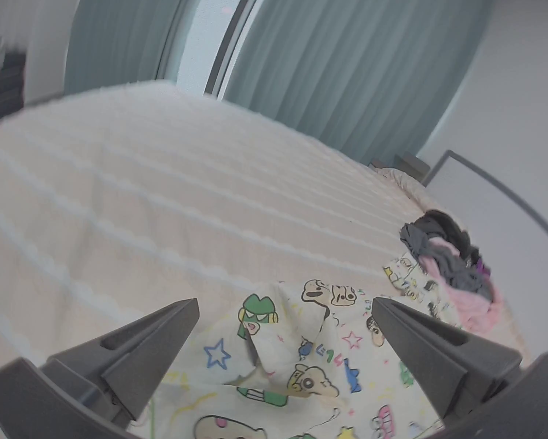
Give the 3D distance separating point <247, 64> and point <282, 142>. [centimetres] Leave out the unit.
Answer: 83.6
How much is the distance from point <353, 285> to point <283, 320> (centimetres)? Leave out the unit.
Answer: 14.9
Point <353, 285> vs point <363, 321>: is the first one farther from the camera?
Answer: Yes.
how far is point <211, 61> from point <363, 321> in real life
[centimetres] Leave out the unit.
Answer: 161.8
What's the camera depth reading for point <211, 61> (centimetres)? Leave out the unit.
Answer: 106.9
